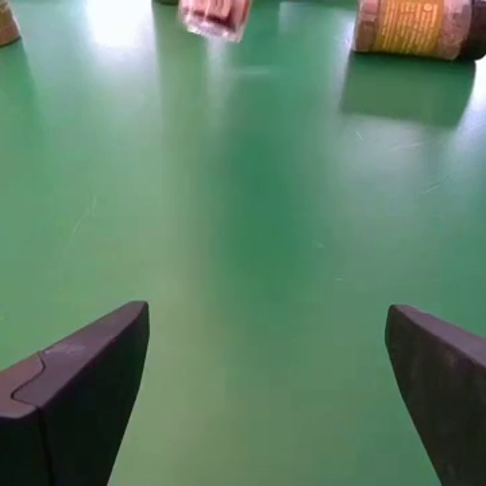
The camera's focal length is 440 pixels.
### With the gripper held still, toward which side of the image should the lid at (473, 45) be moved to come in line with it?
Left

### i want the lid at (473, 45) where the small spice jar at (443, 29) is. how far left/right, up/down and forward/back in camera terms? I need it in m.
Left: 0.024 m, then up: 0.012 m, then back: 0.002 m

